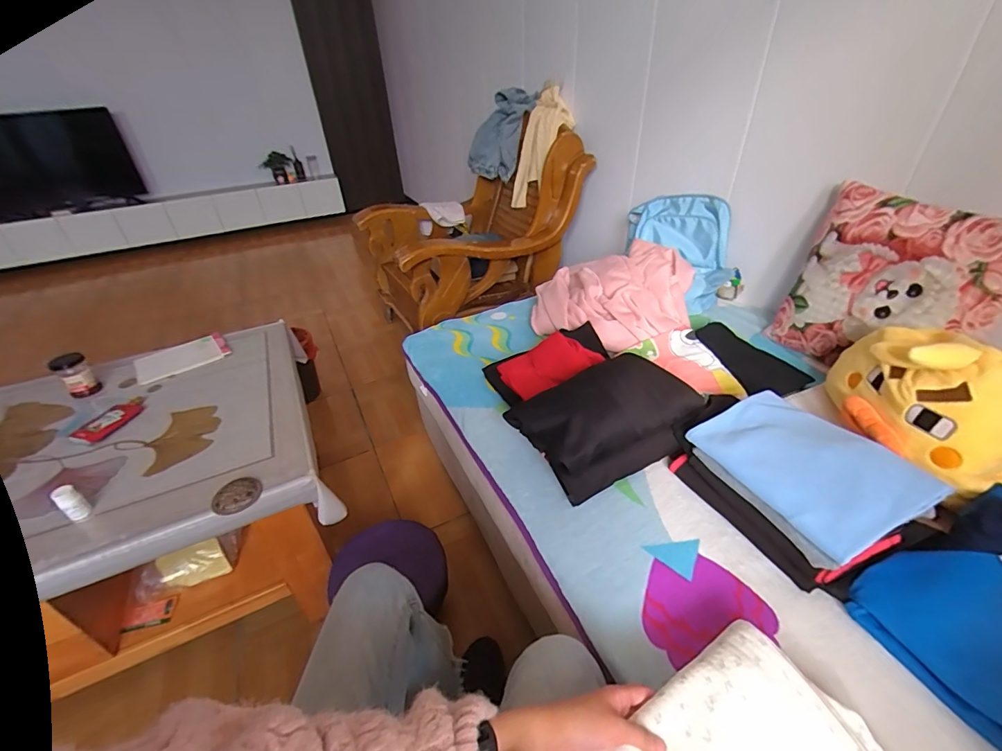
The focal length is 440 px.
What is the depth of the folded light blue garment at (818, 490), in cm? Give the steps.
Edges: (686, 435), (951, 493)
Real size ~ 39.2 cm
Apparent size = sqrt((951 - 686)**2 + (493 - 435)**2) = 271 px
Distance from the camera = focal length * real size / apparent size = 440 * 39.2 / 271 = 63.6 cm
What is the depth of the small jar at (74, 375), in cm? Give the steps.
Edges: (61, 354), (87, 396)
Real size ~ 11.1 cm
Apparent size = sqrt((87 - 61)**2 + (396 - 354)**2) = 49 px
Distance from the camera = focal length * real size / apparent size = 440 * 11.1 / 49 = 99.7 cm
